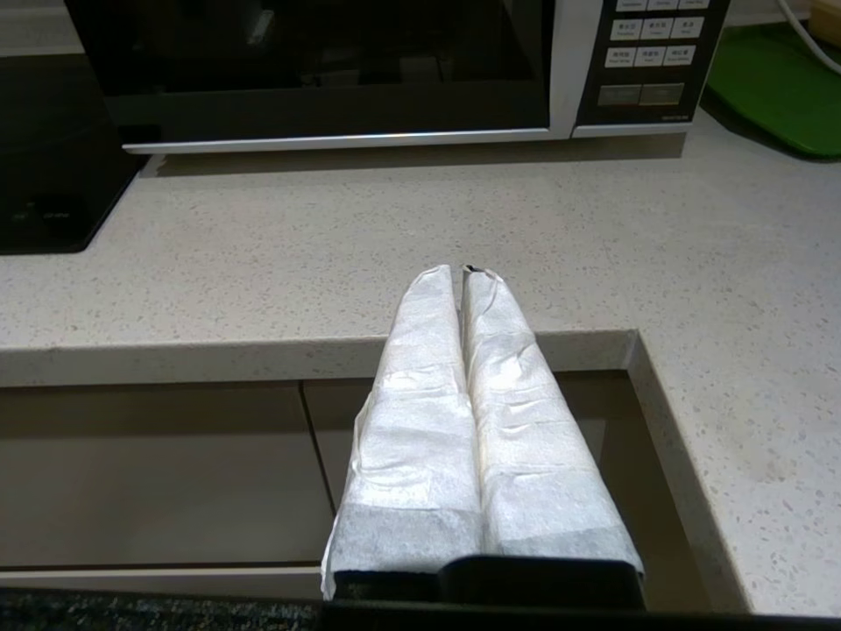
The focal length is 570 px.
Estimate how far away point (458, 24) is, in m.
0.421
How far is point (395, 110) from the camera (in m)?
0.466
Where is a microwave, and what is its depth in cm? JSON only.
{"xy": [234, 75], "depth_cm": 44.7}
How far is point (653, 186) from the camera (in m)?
0.460
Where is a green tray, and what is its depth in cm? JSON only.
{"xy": [837, 116], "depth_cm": 51.6}
